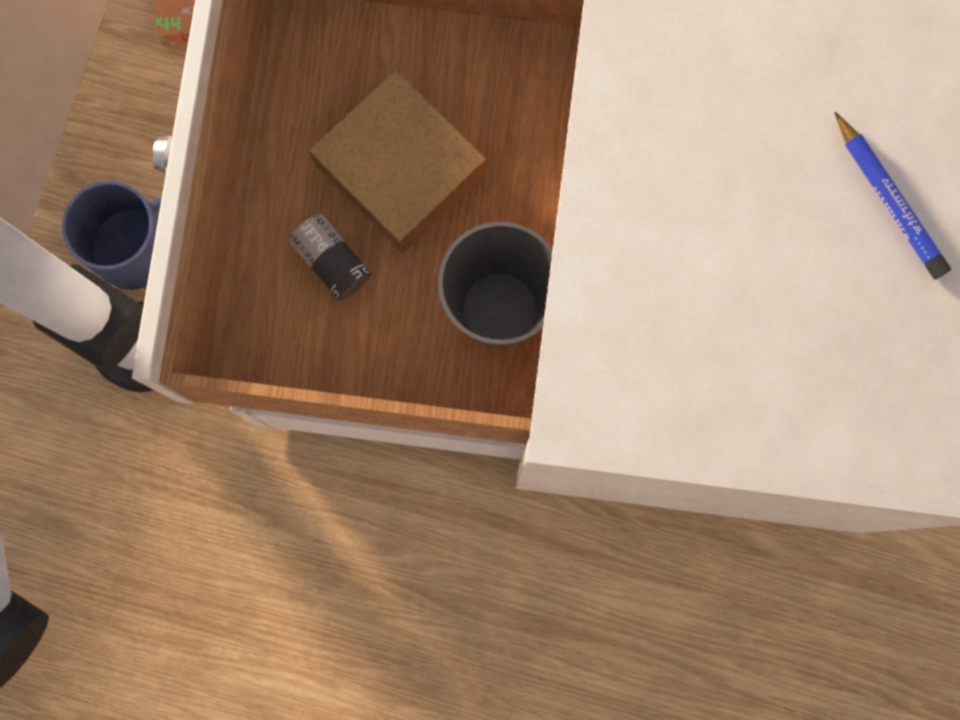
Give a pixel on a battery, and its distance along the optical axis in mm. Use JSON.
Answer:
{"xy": [329, 257], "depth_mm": 1028}

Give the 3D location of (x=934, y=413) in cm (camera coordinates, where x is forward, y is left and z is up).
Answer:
(88.8, -29.9, -3.5)

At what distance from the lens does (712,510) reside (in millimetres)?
1149

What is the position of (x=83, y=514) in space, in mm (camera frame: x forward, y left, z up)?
(1207, 354, -138)

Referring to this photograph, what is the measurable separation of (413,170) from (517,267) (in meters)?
0.11

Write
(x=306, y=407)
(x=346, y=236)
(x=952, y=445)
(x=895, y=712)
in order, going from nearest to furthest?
(x=952, y=445), (x=306, y=407), (x=346, y=236), (x=895, y=712)

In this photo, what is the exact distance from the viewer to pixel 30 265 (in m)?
0.86

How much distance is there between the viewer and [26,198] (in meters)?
2.02

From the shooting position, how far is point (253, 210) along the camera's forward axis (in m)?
1.07

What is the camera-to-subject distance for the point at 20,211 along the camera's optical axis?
79.32 inches

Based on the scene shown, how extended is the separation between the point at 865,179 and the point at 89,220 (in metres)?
0.68

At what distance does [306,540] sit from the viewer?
3.945 ft

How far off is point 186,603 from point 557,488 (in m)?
0.35

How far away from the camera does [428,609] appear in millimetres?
1193

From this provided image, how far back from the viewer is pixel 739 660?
1.19 m

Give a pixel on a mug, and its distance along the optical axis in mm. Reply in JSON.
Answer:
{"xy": [113, 232], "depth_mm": 1241}

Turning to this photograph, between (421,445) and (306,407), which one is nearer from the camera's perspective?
(306,407)

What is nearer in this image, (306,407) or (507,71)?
(306,407)

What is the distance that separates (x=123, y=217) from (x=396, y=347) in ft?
1.14
